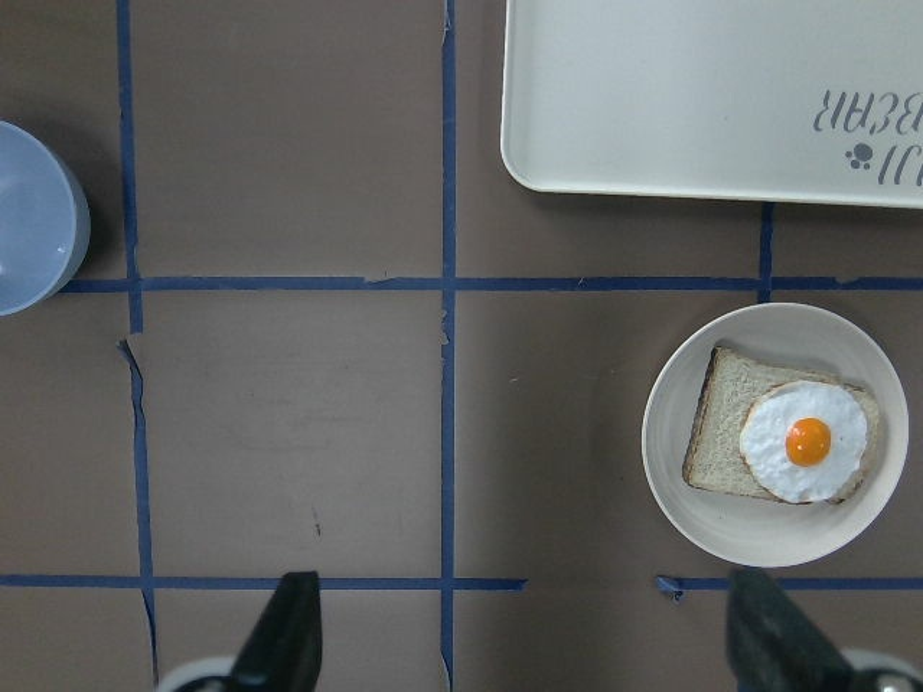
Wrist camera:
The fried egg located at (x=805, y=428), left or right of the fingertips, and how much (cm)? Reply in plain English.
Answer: Measured left/right from the fingertips, the fried egg located at (x=805, y=428) sits 23.7 centimeters to the right.
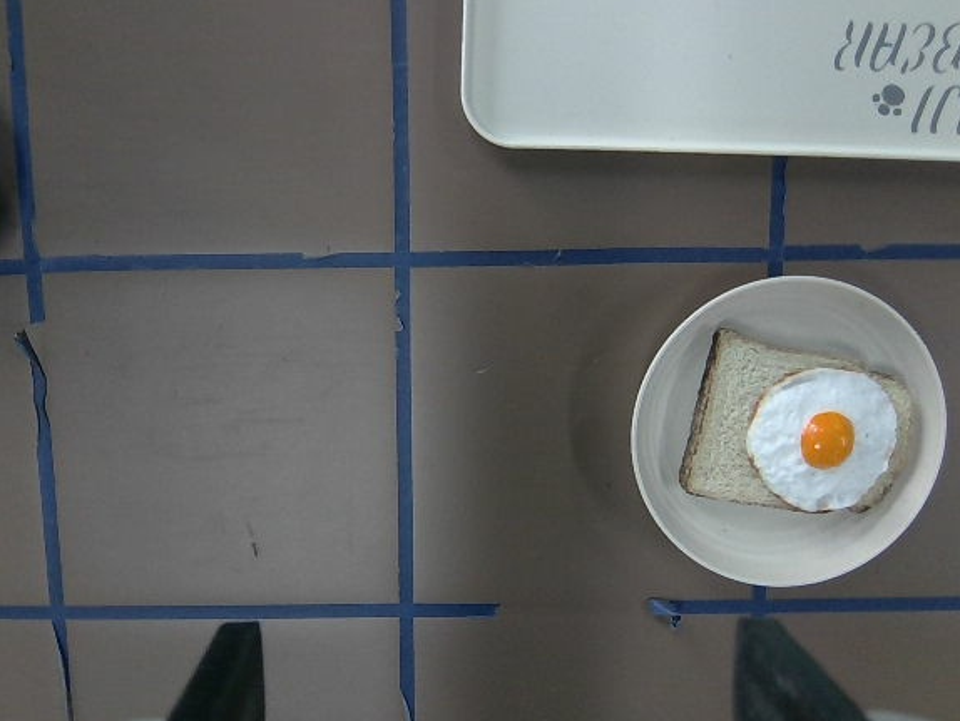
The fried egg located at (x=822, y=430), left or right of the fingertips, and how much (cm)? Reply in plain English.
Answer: Measured left/right from the fingertips, the fried egg located at (x=822, y=430) sits 23.2 centimeters to the right.
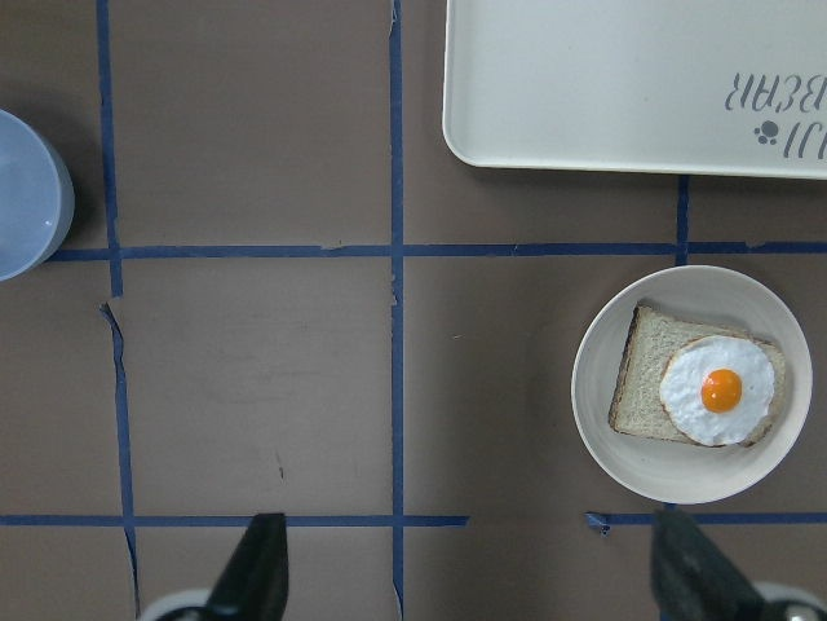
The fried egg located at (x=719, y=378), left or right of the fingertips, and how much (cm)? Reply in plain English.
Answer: Measured left/right from the fingertips, the fried egg located at (x=719, y=378) sits 23.4 centimeters to the right.
